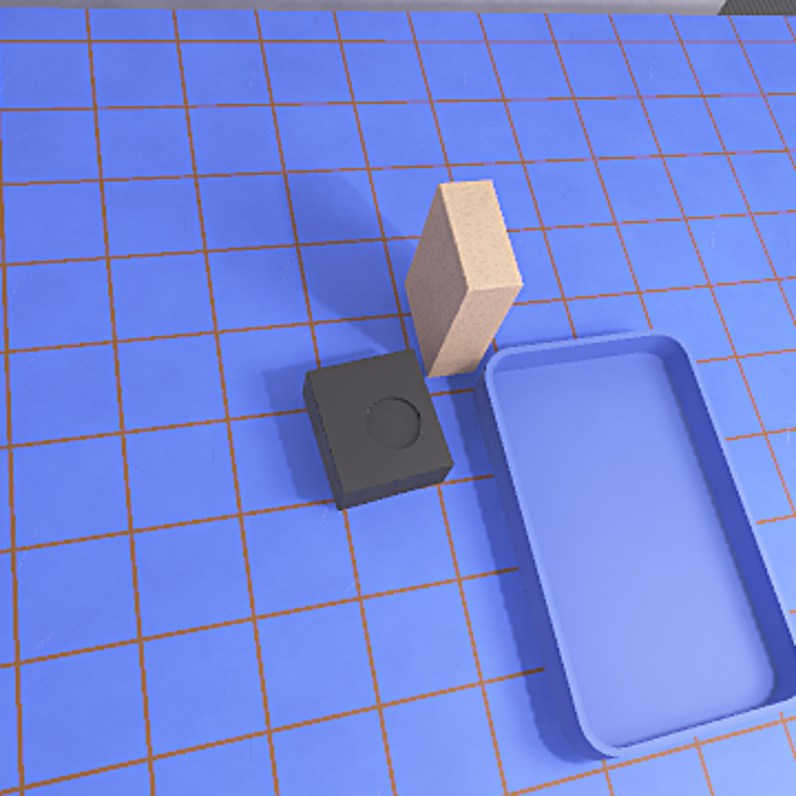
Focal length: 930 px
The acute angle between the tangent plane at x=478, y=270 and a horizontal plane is 0 degrees.
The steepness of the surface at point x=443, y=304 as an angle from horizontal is 90 degrees.
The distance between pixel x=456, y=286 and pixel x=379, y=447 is 10.2 centimeters.
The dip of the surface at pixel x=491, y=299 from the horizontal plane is 90 degrees.
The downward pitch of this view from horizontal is 65 degrees.
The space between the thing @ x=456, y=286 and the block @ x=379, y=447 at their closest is 1.3 centimeters.
